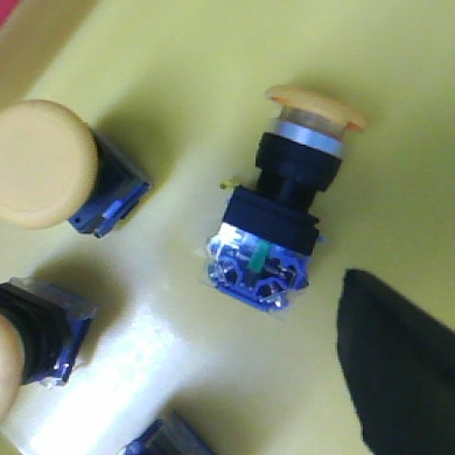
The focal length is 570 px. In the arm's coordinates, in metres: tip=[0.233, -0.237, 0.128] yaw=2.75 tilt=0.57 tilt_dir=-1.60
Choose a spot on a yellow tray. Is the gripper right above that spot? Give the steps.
Yellow tray: at (177, 6)
Going straight down, the gripper lands at: (227, 293)
Gap right in the picture ≈ -0.019 m
Gap up in the picture ≈ 0.117 m
Picture right, in the arm's axes = (cos(yaw), sin(yaw)) = (cos(2.75), sin(2.75)) = (-0.924, 0.382)
Picture up, in the arm's axes = (-sin(yaw), cos(yaw)) = (-0.382, -0.924)
Move = gap right · picture right + gap up · picture up = -0.019 · (-0.924, 0.382) + 0.117 · (-0.382, -0.924) = (-0.027, -0.115) m
Goal = tip + move = (0.233, -0.237) + (-0.027, -0.115) = (0.206, -0.352) m
Length of the move = √((-0.027)² + (-0.115)²) = 0.118 m
Lined up (within 0.02 m)? 0.118 ≥ 0.02, so no
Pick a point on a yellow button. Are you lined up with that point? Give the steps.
Yellow button: at (35, 152)
Going straight down, the gripper lands at: (227, 293)
Gap right in the picture ≈ -0.047 m
Gap up in the picture ≈ 0.043 m
Picture right, in the arm's axes = (cos(yaw), sin(yaw)) = (cos(2.75), sin(2.75)) = (-0.924, 0.382)
Picture up, in the arm's axes = (-sin(yaw), cos(yaw)) = (-0.382, -0.924)
Move = gap right · picture right + gap up · picture up = -0.047 · (-0.924, 0.382) + 0.043 · (-0.382, -0.924) = (0.027, -0.058) m
Goal = tip + move = (0.233, -0.237) + (0.027, -0.058) = (0.260, -0.295) m
Length of the move = √(0.027² + (-0.058)²) = 0.064 m
Lined up (within 0.02 m)? 0.064 ≥ 0.02, so no
